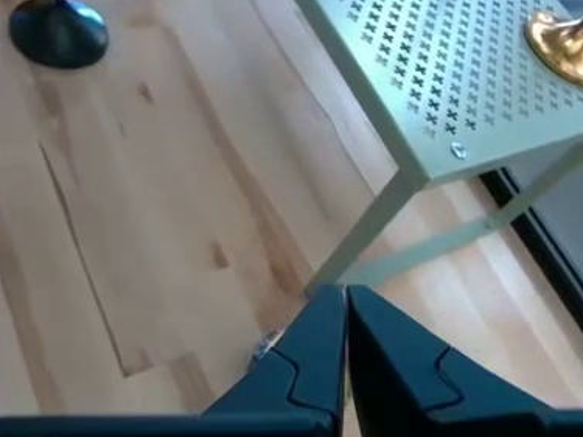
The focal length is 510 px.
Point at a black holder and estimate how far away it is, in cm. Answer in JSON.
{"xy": [58, 33], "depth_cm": 36.3}
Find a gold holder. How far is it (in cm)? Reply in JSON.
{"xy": [560, 36], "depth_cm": 33.4}
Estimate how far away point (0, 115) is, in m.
0.333
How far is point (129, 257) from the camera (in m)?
0.320
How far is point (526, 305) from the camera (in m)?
0.429
